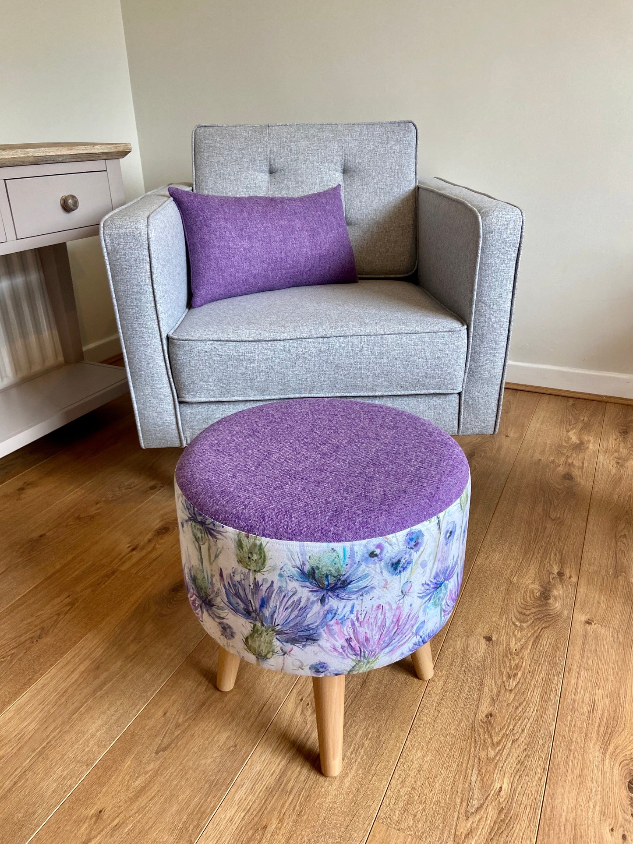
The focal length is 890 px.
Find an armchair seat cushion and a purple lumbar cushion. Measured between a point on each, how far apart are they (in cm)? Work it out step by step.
Armchair seat cushion: at (320, 345), depth ~ 176.0 cm
Purple lumbar cushion: at (263, 242), depth ~ 195.7 cm
Offset in the image plane ~ 27.3 cm
Depth offset = 195.7 - 176.0 = 19.7 cm
Straight-line distance = sqrt(offset in the image plane**2 + depth offset**2) = sqrt(27.3**2 + 19.7**2) = 33.7 cm
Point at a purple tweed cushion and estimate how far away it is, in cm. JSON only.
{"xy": [322, 469], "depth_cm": 127.0}
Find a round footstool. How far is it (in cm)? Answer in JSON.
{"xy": [322, 543], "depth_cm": 116.4}
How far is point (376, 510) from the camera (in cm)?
118.8
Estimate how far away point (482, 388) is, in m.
1.838
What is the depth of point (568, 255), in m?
2.368
